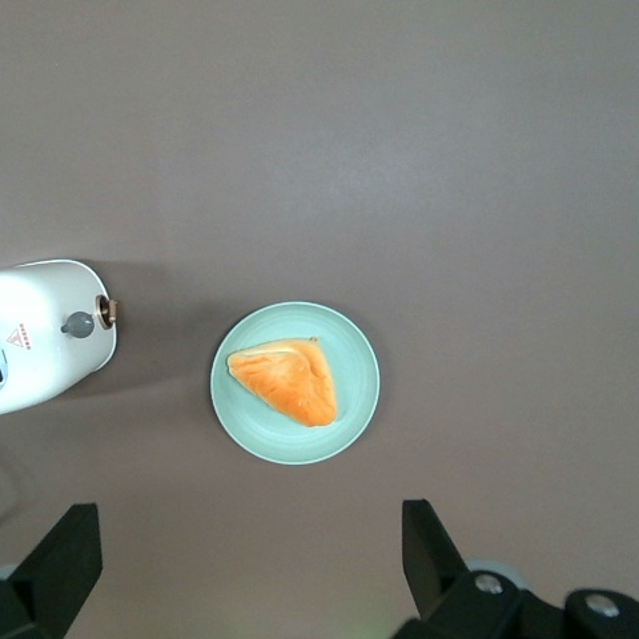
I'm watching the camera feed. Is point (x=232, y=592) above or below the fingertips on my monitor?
below
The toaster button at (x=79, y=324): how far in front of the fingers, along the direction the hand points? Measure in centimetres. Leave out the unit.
31.0
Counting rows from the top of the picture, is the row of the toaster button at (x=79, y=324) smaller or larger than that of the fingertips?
smaller
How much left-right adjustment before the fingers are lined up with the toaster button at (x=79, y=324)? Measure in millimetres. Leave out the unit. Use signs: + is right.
-181
